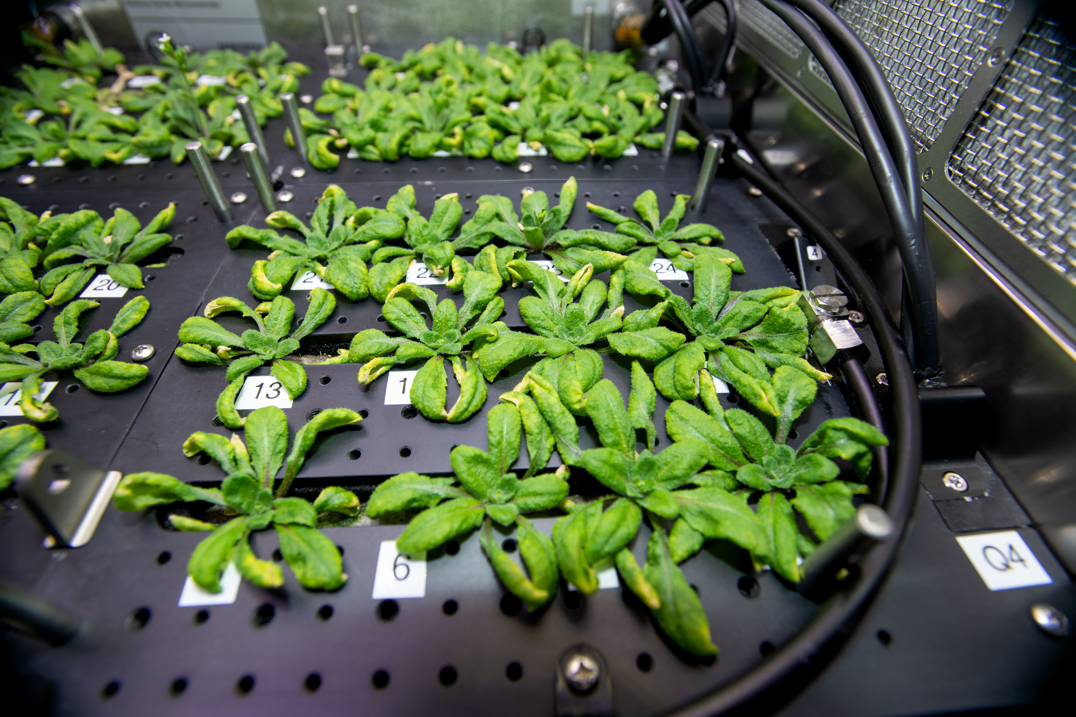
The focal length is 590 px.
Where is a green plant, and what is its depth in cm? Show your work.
Pixel: (254, 503)
Edges: (116, 488), (357, 514)
Span in pixels = sqrt((357 - 116)**2 + (514 - 488)**2) = 242 px
True span ~ 6.4 cm
Depth = focal length * true span / span in pixels = 590 * 6.4 / 242 = 15.6 cm
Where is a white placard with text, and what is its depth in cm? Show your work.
Pixel: (1004, 560)
Edges: (957, 538), (1051, 582)
Span in pixels = sqrt((1051 - 957)**2 + (582 - 538)**2) = 104 px
True span ~ 2.7 cm
Depth = focal length * true span / span in pixels = 590 * 2.7 / 104 = 15.3 cm
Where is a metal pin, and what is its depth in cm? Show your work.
Pixel: (209, 181)
Edges: (191, 142), (227, 220)
Span in pixels = sqrt((227 - 191)**2 + (220 - 142)**2) = 86 px
True span ~ 3.4 cm
Depth = focal length * true span / span in pixels = 590 * 3.4 / 86 = 23.3 cm
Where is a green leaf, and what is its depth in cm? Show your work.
Pixel: (676, 600)
Edges: (650, 536), (701, 656)
Span in pixels = sqrt((701 - 650)**2 + (656 - 536)**2) = 130 px
True span ~ 3.1 cm
Depth = focal length * true span / span in pixels = 590 * 3.1 / 130 = 14.1 cm
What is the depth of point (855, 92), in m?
0.181
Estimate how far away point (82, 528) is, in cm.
15.7
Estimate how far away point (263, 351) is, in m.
0.193
